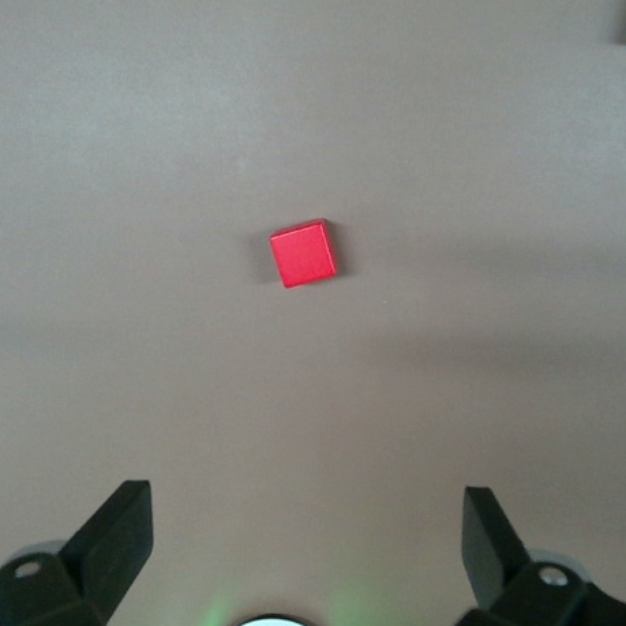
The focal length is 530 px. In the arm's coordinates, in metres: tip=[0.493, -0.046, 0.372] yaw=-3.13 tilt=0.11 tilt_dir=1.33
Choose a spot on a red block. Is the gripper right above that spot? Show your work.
Red block: at (304, 252)
Going straight down, the gripper lands at: (340, 306)
Offset right in the image ≈ -0.029 m
Offset up in the image ≈ 0.059 m
Image right, in the arm's axes = (cos(yaw), sin(yaw)) = (cos(-3.13), sin(-3.13)) = (-1.000, -0.012)
Image up, in the arm's axes = (-sin(yaw), cos(yaw)) = (0.012, -1.000)
Move = offset right × image right + offset up × image up = -0.029 × (-1.000, -0.012) + 0.059 × (0.012, -1.000) = (0.030, -0.059) m
Goal = tip + move = (0.493, -0.046) + (0.030, -0.059) = (0.523, -0.105) m
Length of the move = √(0.030² + (-0.059)²) = 0.066 m
Lined up (within 0.02 m)? 0.066 ≥ 0.02, so no
